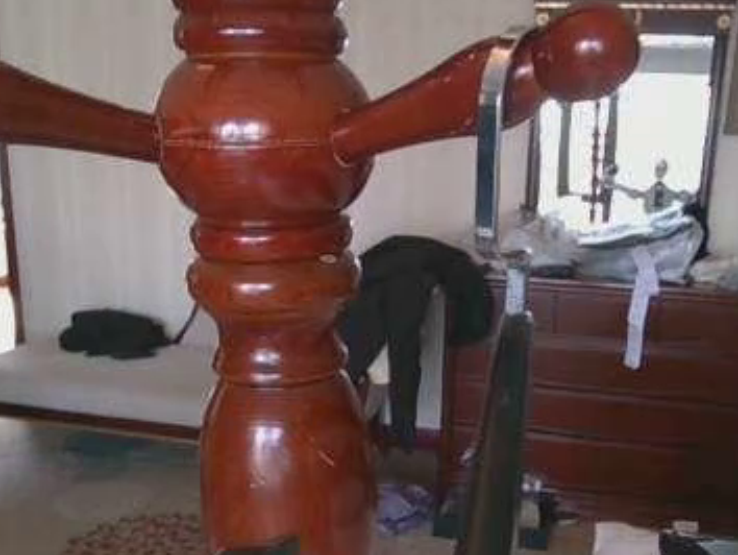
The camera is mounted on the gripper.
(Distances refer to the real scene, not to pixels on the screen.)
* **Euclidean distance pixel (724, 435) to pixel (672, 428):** 18 cm.
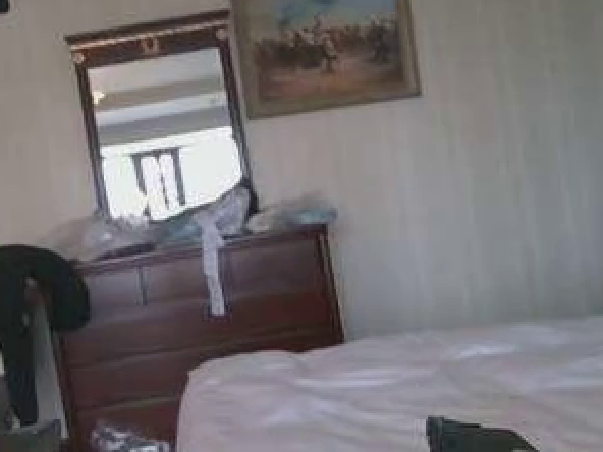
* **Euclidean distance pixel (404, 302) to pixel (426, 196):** 50 cm.
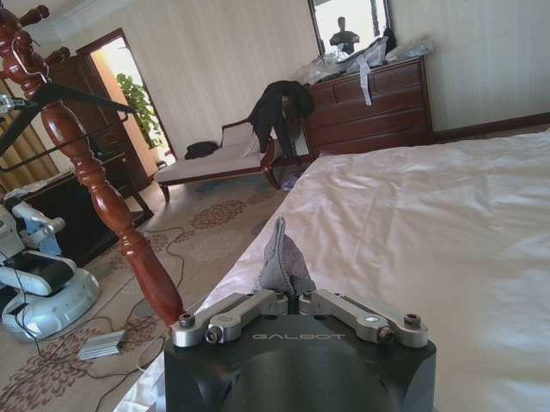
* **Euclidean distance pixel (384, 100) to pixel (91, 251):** 308 cm.
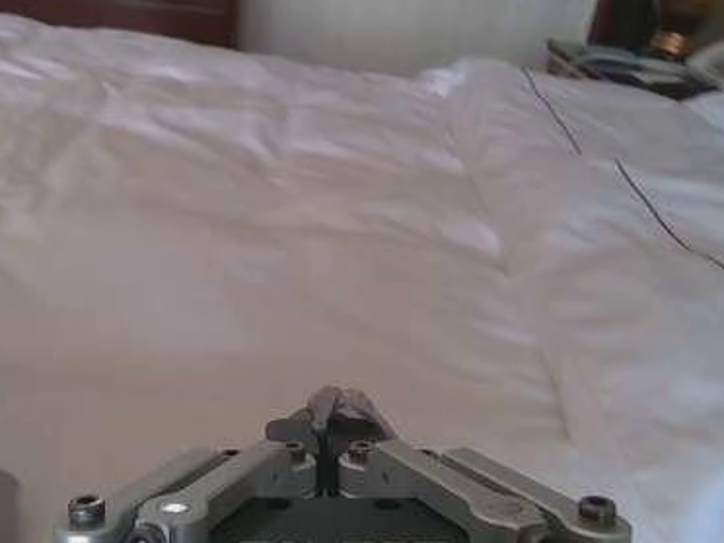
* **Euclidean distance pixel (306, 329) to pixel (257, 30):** 311 cm.
